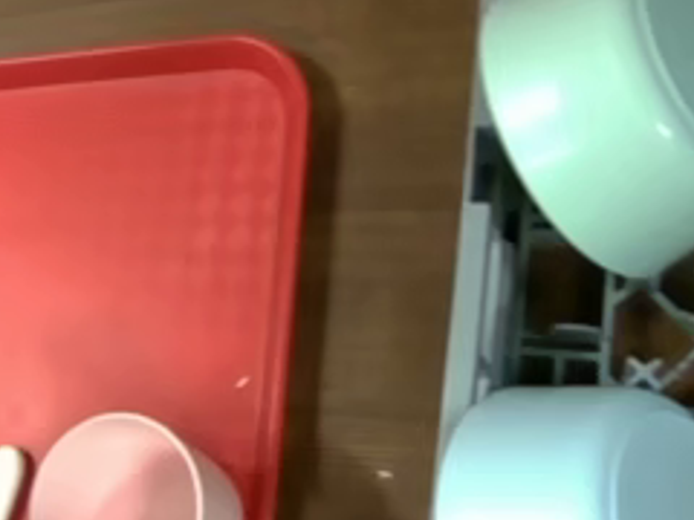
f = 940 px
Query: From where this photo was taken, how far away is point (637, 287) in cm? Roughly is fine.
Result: ~40 centimetres
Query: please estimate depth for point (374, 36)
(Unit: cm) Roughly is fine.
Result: ~49 centimetres
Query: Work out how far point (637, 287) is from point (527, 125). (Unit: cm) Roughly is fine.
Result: ~12 centimetres
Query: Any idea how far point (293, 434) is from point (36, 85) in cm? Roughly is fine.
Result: ~26 centimetres
